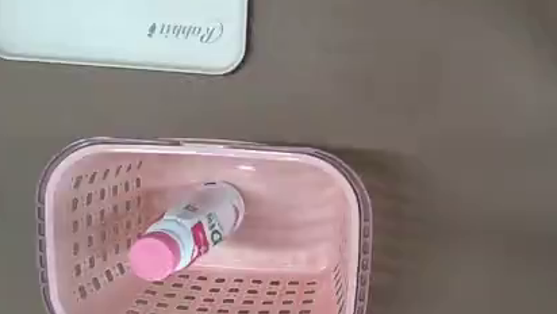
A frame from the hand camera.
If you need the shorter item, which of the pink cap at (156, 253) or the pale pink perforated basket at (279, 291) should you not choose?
The pale pink perforated basket.
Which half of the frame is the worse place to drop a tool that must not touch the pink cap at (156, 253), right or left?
Left.
